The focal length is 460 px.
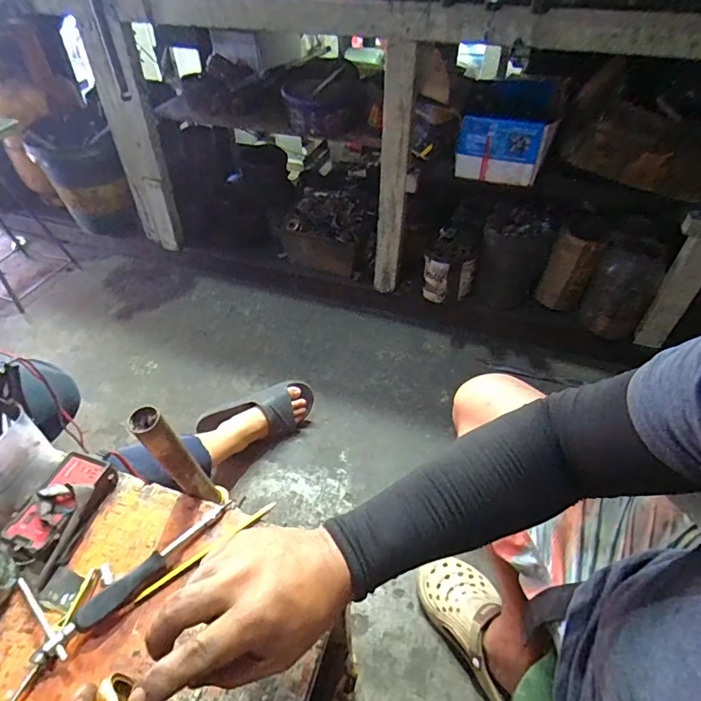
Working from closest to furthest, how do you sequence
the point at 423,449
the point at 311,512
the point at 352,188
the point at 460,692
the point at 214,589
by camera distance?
the point at 214,589, the point at 460,692, the point at 311,512, the point at 423,449, the point at 352,188

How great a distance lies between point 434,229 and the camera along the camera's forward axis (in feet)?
4.432

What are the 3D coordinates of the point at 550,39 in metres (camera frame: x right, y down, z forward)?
(0.373, -0.579, 0.857)

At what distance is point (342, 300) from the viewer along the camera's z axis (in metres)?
1.461

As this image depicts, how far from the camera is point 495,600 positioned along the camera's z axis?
31.67 inches

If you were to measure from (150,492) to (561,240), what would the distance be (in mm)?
1107

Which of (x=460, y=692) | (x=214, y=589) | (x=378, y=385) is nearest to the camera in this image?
(x=214, y=589)

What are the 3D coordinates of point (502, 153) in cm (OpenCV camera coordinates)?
(35.0, -45.3, 105.6)

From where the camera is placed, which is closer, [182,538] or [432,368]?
[182,538]

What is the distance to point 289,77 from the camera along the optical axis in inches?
50.37

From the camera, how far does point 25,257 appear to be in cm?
167.5

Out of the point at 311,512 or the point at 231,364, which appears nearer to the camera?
the point at 311,512

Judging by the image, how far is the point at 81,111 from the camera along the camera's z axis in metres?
1.674

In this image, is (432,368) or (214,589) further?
(432,368)

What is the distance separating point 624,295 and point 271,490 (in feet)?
3.312

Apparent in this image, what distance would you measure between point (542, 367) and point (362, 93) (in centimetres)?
92.2

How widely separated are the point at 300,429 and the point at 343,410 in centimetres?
12.4

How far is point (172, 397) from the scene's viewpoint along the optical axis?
49.34 inches

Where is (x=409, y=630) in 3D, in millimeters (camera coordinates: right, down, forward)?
(107, 511, 839)

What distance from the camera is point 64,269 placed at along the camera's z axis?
63.80 inches

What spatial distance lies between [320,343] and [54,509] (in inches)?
37.07

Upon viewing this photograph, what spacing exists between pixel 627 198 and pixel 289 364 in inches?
37.05

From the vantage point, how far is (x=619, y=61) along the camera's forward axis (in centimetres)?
85.9
